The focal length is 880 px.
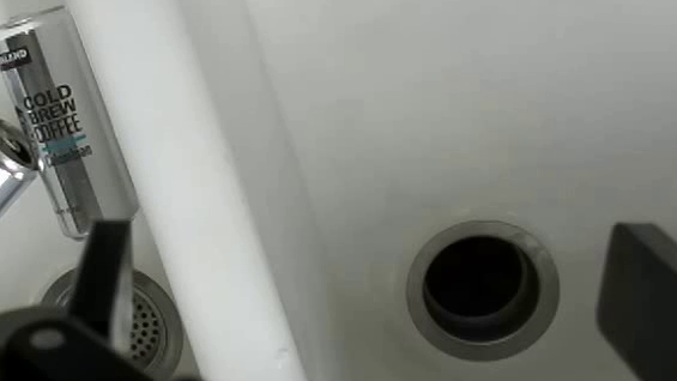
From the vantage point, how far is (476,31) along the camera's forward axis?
645 millimetres

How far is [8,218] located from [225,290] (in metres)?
0.265

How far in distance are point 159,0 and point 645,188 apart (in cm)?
41.3

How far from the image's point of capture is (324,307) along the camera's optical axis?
68.1 cm

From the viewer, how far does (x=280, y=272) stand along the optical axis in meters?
0.472

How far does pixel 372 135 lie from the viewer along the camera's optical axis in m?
0.663

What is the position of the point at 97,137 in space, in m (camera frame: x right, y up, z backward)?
(-0.159, 0.035, -0.563)

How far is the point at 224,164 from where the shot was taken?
0.430 meters

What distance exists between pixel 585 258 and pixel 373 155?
17.5cm

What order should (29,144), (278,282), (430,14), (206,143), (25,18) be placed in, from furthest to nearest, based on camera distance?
1. (430,14)
2. (29,144)
3. (25,18)
4. (278,282)
5. (206,143)

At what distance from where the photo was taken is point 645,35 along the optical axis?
64.8cm

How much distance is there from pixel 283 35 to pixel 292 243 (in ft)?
0.544

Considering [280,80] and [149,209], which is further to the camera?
[280,80]

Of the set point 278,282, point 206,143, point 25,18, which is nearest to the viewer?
point 206,143

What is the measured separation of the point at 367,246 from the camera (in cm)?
68.6

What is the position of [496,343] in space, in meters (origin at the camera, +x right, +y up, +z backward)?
(0.119, -0.118, -0.714)

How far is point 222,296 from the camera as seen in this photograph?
1.440ft

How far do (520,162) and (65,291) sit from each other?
35.2 centimetres

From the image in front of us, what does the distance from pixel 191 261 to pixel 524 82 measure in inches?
12.66

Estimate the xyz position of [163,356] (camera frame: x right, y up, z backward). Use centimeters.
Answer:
(-13.3, -12.6, -65.7)

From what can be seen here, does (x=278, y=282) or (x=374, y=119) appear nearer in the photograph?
(x=278, y=282)

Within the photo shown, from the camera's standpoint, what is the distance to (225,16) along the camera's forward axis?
54.8 cm

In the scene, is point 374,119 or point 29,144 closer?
point 29,144
